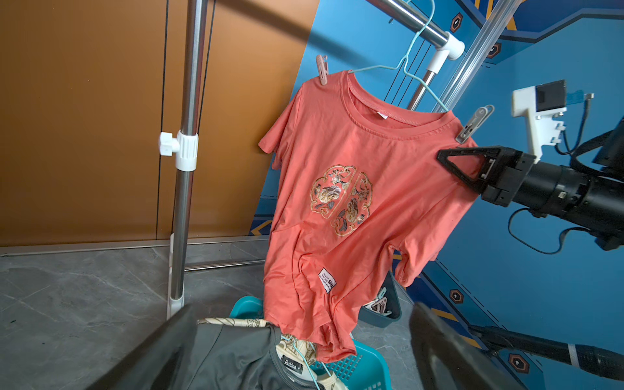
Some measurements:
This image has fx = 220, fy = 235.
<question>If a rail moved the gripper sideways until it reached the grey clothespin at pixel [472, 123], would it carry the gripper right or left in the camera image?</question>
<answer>Right.</answer>
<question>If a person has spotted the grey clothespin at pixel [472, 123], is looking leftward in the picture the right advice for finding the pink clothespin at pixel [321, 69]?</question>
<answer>Yes.</answer>
